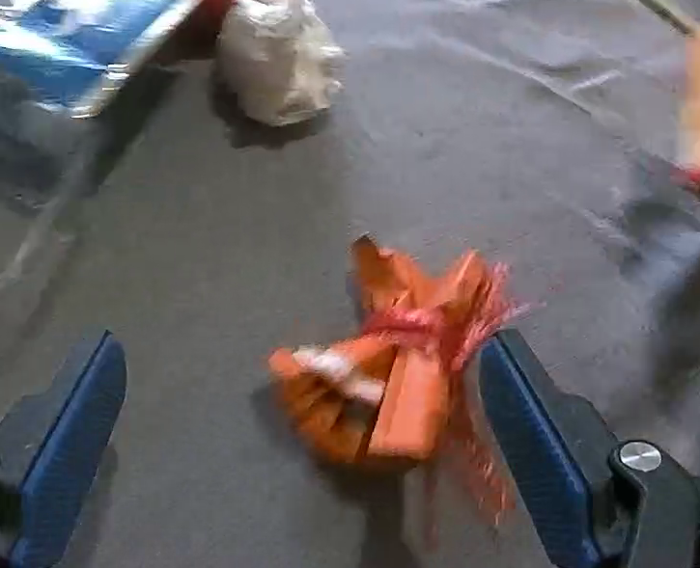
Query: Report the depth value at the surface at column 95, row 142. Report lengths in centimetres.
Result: ~18.9 cm
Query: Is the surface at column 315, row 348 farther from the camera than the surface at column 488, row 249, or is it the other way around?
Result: the surface at column 488, row 249
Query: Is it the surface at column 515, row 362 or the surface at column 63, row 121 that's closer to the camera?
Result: the surface at column 515, row 362
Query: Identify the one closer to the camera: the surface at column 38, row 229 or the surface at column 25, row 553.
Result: the surface at column 25, row 553
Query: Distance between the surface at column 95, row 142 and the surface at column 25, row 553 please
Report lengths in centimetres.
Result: ~15.9 cm
